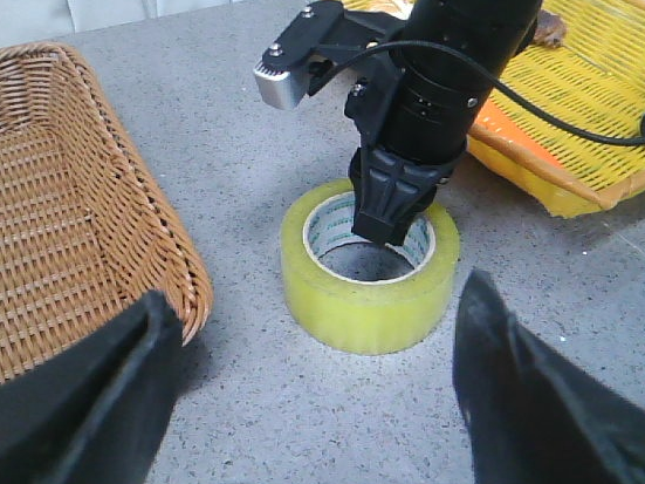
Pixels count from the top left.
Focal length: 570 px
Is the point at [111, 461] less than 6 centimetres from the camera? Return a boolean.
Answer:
False
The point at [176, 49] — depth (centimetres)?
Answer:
62.0
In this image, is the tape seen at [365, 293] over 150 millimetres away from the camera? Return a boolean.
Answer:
True
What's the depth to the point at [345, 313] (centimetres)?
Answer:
33.0
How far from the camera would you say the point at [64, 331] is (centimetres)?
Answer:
34.6
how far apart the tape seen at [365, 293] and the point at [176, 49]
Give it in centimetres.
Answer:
42.2
